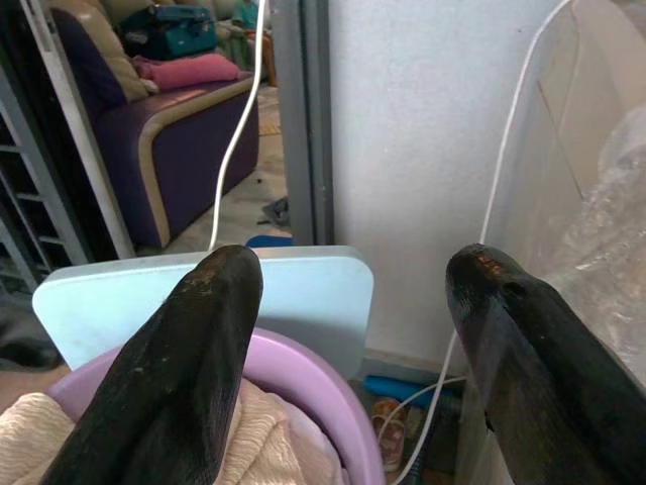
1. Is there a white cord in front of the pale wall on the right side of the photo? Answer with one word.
Yes
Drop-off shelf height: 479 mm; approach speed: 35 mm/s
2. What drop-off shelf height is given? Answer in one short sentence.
The drop-off shelf height is 479 mm.
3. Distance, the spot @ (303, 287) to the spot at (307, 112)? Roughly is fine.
38 centimeters.
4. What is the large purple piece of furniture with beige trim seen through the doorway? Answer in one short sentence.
It is a sofa.
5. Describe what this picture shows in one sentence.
Two black gripper fingers reach over a round purple container holding cream-colored fabric, with a light blue panel behind it and a doorway opening onto a room with a sofa.
